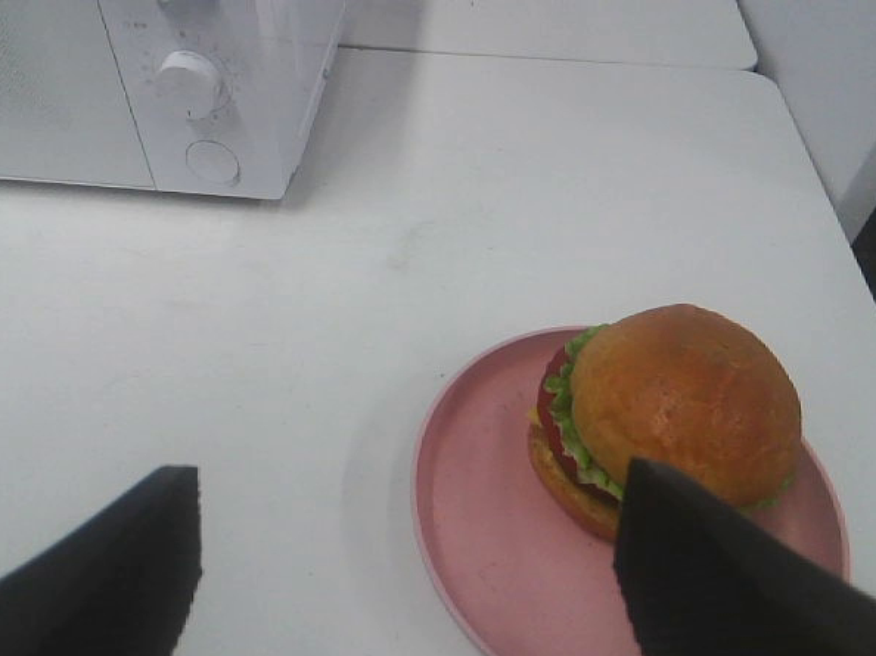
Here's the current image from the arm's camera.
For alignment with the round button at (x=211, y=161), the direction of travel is left.
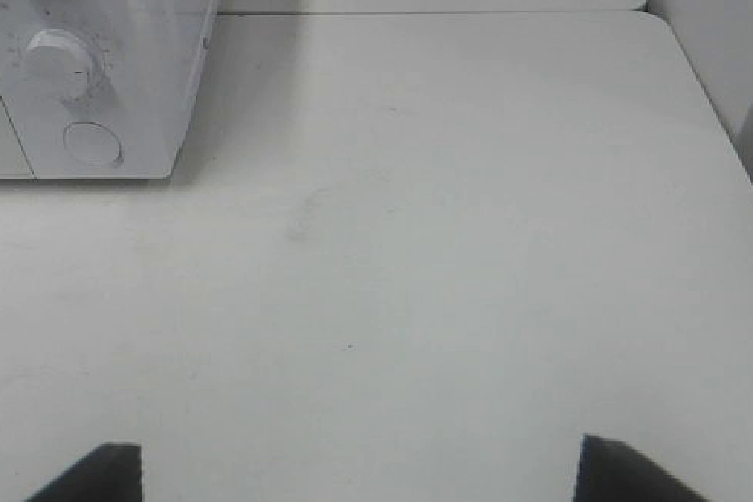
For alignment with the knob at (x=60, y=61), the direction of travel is left.
